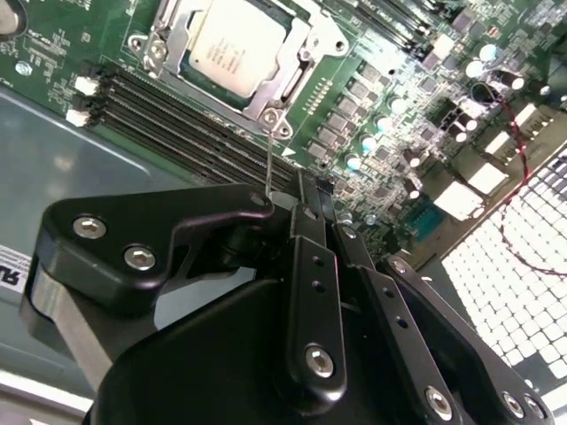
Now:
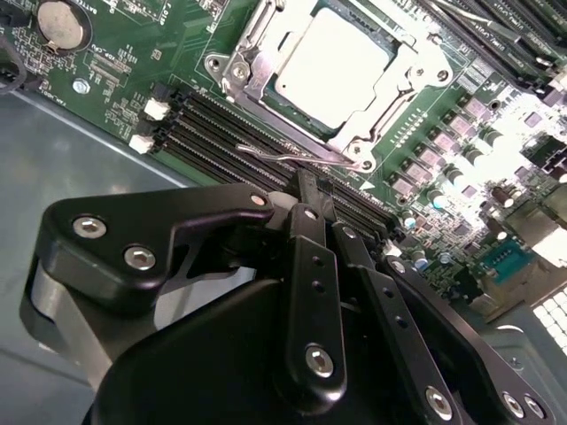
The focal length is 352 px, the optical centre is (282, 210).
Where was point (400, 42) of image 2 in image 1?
[293, 17]
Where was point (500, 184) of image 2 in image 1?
[410, 146]
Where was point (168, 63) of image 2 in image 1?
[97, 44]
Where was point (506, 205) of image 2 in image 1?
[412, 165]
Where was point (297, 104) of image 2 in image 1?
[211, 77]
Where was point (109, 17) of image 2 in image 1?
[40, 5]
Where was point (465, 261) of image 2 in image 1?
[390, 223]
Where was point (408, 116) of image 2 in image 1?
[315, 85]
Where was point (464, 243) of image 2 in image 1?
[387, 204]
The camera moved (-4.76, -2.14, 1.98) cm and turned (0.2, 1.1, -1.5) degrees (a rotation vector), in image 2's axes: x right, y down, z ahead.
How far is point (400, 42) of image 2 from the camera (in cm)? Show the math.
Match in image 1: (293, 17)
Lens distortion: small
Without the rotation = (293, 17) rotated by (-0.2, -1.1, 1.5) degrees = (291, 19)
Disparity in x = 291 − 400 = -109 px
Pixels from centre = 291 − 282 = 9 px
Depth = (focal length × move right − pixels from centre × move ahead) ÷ disparity = (352 × (-4.76) − 9 × 1.98) ÷ (-109) = (-1675.52 − 17.82) ÷ (-109) = -1693.34 ÷ (-109) = 15.5 cm
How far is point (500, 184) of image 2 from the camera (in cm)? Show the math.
Match in image 1: (410, 146)
Lens distortion: small
Without the rotation = (410, 146) rotated by (-0.2, -1.1, 1.5) degrees = (404, 151)
Disparity in x = 404 − 500 = -96 px
Pixels from centre = 404 − 282 = 122 px
Depth = (focal length × move right − pixels from centre × move ahead) ÷ disparity = (352 × (-4.76) − 122 × 1.98) ÷ (-96) = (-1675.52 − 241.56) ÷ (-96) = -1917.08 ÷ (-96) = 20.0 cm
